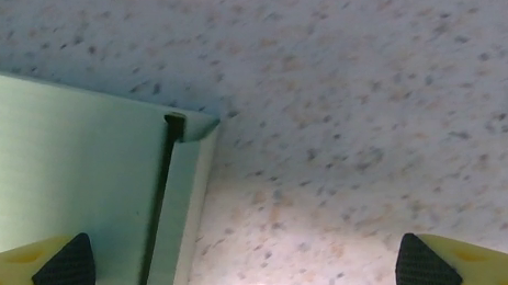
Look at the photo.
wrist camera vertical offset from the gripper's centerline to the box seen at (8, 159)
6mm up

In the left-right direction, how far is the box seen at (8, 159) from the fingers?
65mm left

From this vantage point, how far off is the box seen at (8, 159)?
116mm

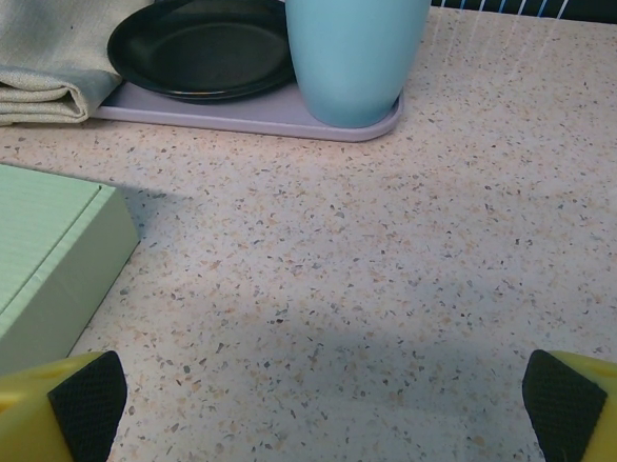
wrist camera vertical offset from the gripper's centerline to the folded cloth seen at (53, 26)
67mm up

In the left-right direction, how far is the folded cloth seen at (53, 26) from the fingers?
187mm left

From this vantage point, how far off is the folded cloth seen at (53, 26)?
285mm

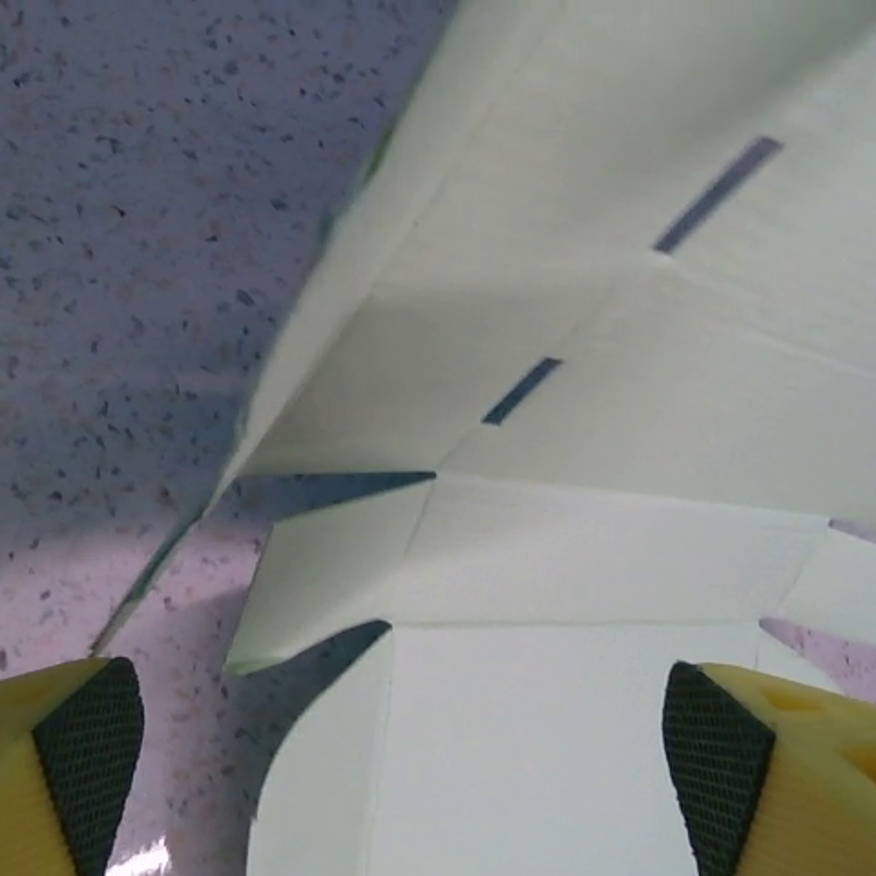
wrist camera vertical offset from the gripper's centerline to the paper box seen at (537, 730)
86mm down

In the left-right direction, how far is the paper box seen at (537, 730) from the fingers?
37mm right

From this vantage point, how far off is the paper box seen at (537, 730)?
192mm

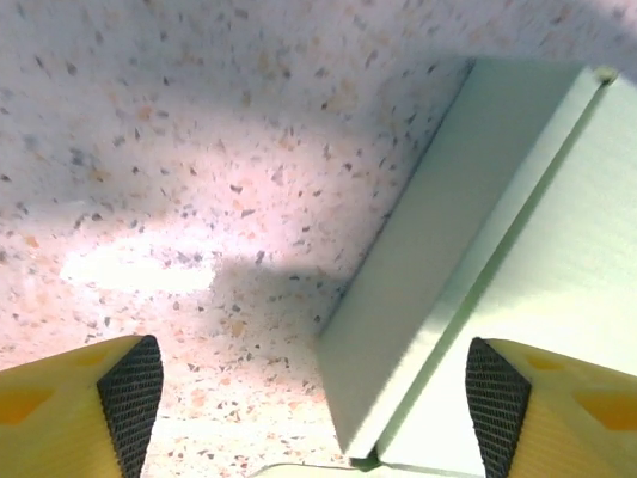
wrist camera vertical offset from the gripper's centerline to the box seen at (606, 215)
21mm up

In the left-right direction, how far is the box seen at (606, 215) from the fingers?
66mm right

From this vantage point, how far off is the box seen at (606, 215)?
104mm

